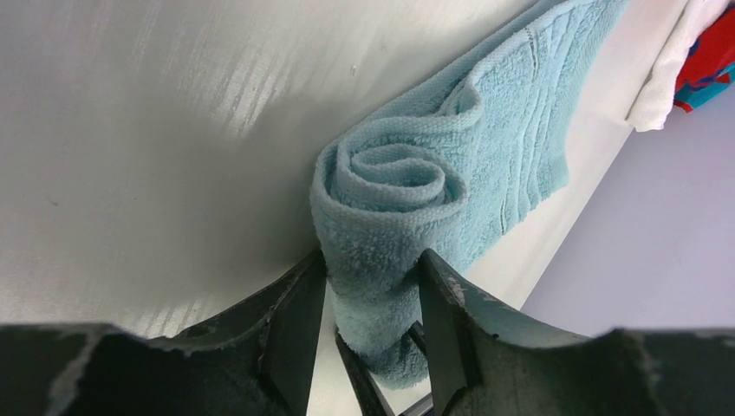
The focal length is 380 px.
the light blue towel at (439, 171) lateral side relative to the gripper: right
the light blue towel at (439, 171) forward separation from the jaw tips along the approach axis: 0.012 meters
